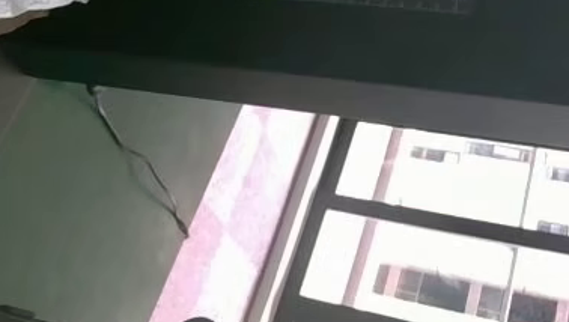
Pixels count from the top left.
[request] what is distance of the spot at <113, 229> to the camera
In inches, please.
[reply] approx. 24.4 in
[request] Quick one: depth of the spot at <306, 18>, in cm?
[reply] approx. 35.8 cm
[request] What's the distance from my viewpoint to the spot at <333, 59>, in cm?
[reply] approx. 33.9 cm
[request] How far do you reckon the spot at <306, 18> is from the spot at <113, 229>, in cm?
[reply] approx. 34.5 cm
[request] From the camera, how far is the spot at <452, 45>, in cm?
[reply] approx. 32.4 cm
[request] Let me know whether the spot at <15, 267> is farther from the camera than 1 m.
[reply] no
